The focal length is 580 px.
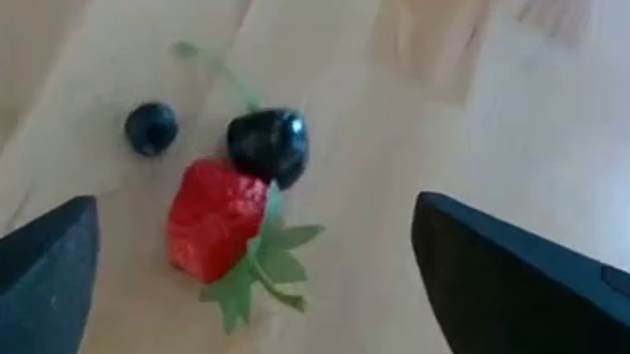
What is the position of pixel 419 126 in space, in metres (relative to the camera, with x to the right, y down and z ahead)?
(0.035, -0.018, 0.211)

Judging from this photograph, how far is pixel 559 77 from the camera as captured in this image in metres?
0.24

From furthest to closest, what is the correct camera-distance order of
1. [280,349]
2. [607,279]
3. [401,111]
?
[401,111]
[280,349]
[607,279]

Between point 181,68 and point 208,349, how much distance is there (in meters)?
0.08

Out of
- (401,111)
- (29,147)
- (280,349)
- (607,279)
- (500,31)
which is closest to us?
(607,279)

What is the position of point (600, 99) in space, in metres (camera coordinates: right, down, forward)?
(0.112, -0.032, 0.251)

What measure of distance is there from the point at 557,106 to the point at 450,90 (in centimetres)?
4.8

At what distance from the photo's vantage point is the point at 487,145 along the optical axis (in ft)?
0.73

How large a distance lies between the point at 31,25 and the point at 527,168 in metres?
0.18

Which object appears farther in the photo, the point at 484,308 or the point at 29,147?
the point at 29,147

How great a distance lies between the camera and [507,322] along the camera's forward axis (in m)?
0.09

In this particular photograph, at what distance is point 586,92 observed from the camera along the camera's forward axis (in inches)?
9.76

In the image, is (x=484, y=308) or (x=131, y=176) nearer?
(x=484, y=308)

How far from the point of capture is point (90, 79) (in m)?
0.16

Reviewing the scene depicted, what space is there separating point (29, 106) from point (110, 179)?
31 mm

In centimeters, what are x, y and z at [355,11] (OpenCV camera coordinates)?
(1.4, -5.9, 20.9)

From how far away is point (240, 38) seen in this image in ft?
0.62

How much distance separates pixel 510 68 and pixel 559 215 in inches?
2.23

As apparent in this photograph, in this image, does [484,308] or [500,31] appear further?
[500,31]

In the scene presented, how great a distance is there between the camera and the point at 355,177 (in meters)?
0.20

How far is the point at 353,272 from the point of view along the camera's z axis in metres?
0.19

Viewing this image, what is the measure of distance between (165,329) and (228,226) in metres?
0.04

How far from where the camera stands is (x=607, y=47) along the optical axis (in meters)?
0.26
